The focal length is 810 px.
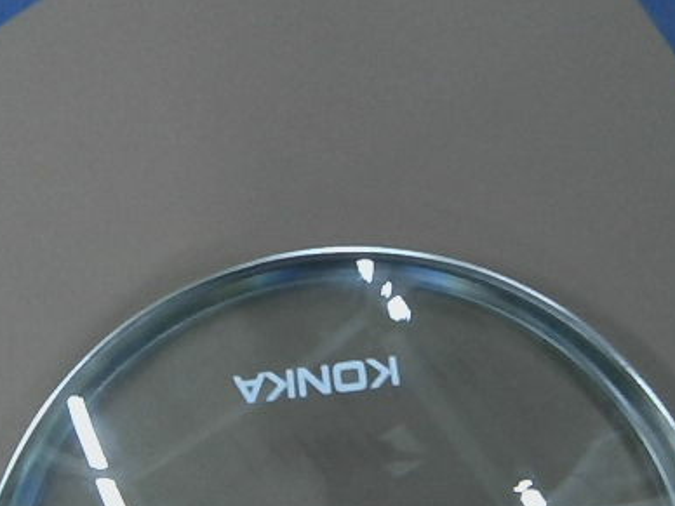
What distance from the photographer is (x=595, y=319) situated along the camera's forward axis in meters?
0.203

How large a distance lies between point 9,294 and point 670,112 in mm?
171

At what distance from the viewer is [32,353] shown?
0.652 ft

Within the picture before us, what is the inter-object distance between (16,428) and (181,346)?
1.84 inches

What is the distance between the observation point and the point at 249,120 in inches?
7.92

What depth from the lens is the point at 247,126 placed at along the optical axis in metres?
0.201

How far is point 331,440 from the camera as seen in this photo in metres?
0.197

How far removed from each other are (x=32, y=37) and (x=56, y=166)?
3.3 centimetres

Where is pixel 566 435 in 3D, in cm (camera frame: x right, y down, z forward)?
(5.5, 4.4, 19.8)

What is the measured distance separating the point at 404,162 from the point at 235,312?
56 millimetres

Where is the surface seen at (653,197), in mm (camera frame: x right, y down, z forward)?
(79, -14, 205)

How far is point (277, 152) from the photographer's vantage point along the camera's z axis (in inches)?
7.93

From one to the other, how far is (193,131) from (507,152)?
0.257 feet

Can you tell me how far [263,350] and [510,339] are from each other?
6.0 cm

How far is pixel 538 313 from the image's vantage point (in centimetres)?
19.8

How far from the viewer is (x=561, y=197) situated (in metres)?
0.204

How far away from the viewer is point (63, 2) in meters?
0.200

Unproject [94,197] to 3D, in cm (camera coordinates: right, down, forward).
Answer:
(-6.1, -1.4, 20.0)
